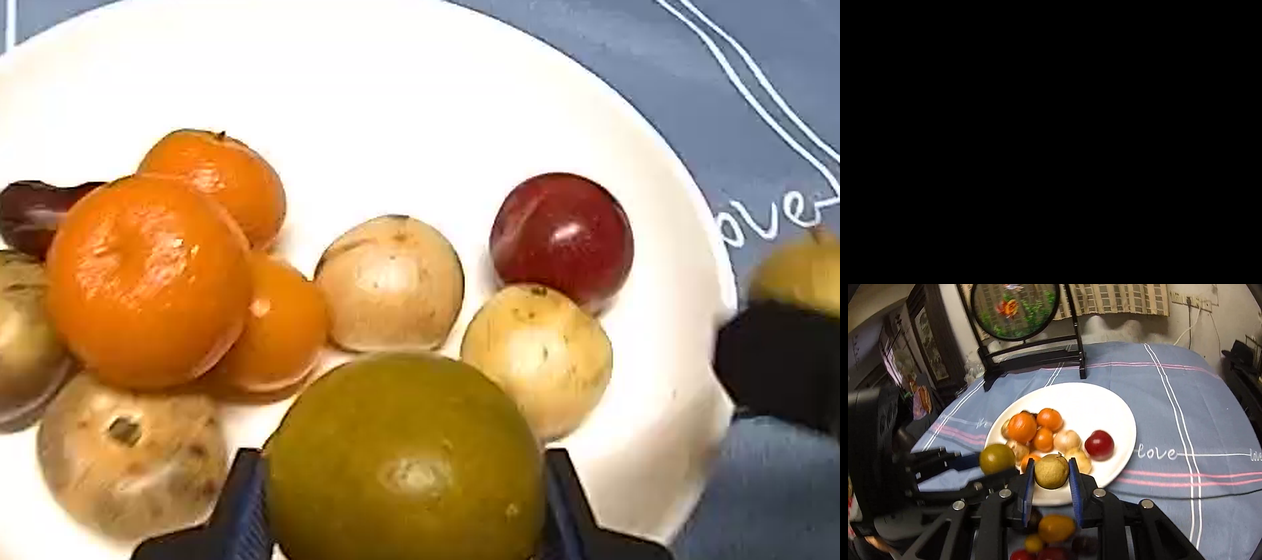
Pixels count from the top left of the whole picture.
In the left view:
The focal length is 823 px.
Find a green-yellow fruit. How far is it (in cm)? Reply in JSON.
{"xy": [407, 488], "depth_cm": 9.7}
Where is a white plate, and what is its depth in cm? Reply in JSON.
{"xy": [346, 54], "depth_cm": 29.8}
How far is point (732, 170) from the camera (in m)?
0.30
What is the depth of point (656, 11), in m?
0.36
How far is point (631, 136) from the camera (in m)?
0.27
